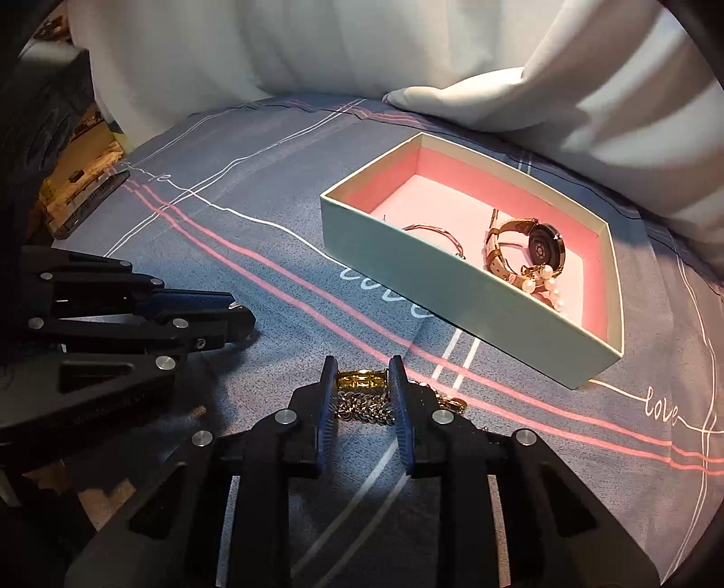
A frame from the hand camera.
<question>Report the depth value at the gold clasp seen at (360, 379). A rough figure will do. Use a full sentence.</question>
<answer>The gold clasp seen at (360, 379) sits 129 millimetres from the camera.</answer>
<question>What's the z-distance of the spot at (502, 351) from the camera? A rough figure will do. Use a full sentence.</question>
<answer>The distance between the lens and the spot at (502, 351) is 155 millimetres.</answer>
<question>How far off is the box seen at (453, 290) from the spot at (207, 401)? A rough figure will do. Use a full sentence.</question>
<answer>Measured in 3D, the distance from the spot at (207, 401) to the box seen at (453, 290) is 146 millimetres.</answer>
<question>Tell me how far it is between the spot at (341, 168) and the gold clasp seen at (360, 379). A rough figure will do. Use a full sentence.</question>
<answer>The direct distance between the spot at (341, 168) and the gold clasp seen at (360, 379) works out to 225 millimetres.</answer>
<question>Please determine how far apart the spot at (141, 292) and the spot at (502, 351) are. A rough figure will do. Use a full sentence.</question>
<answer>The straight-line distance between the spot at (141, 292) and the spot at (502, 351) is 204 millimetres.</answer>
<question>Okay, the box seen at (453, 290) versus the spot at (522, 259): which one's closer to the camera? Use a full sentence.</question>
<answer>Checking the box seen at (453, 290) against the spot at (522, 259), the one with less depth is the box seen at (453, 290).</answer>
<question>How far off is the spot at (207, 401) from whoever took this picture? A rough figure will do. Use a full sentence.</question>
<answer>From the lens, the spot at (207, 401) is about 123 millimetres away.</answer>
